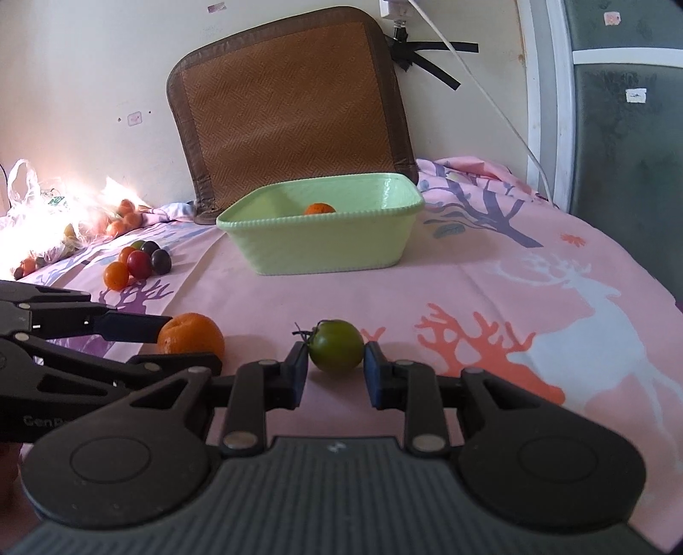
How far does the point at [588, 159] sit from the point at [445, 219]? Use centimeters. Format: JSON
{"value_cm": 30}
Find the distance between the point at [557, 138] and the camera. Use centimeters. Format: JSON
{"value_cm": 43}
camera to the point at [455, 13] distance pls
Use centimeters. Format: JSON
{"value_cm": 39}
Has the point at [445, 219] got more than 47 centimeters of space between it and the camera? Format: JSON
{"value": false}
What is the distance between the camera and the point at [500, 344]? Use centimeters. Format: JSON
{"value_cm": 17}
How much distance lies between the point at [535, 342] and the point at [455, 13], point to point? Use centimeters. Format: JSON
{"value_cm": 56}
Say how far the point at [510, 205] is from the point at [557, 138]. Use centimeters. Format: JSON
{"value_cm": 24}
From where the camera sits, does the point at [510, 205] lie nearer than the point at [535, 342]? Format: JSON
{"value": false}
